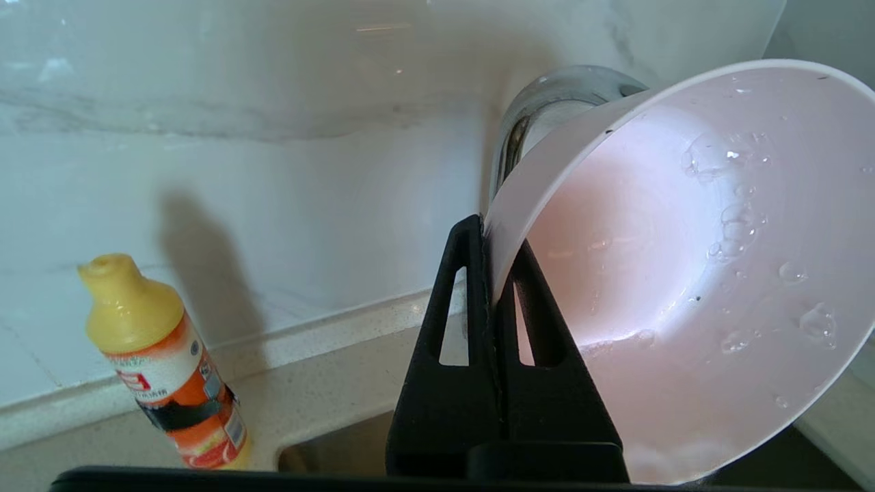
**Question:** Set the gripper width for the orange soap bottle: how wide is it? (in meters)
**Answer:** 0.06

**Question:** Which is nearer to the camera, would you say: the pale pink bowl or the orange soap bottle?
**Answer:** pale pink bowl

